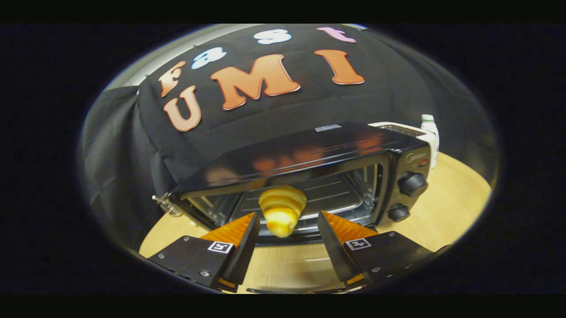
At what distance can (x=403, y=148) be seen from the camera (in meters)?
0.110

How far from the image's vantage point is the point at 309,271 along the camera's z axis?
0.177 m

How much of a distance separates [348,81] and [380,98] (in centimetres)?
18.8

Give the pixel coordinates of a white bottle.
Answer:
(430,128)

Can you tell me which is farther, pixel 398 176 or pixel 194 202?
pixel 194 202

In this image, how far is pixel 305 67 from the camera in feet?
1.574

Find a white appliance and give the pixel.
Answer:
(398, 129)

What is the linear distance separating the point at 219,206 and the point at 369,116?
0.718m

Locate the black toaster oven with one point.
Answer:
(309, 150)

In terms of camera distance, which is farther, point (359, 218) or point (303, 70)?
point (303, 70)

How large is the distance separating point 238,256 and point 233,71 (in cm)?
73.6

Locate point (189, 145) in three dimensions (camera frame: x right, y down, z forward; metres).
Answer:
(-0.580, -0.136, 0.716)

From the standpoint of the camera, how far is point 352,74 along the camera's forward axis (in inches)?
18.62

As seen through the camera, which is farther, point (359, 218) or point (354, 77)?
point (354, 77)

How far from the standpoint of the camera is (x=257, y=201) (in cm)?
33.2

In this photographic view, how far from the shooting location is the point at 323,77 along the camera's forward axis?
0.499m

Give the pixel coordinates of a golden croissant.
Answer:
(282,212)

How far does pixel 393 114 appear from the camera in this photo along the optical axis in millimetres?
545

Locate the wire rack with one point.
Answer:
(336, 194)

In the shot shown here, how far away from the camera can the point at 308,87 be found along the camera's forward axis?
0.533m

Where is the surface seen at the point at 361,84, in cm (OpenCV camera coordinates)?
(34.1, -42.0, 49.4)

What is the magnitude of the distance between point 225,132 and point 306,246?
664 mm
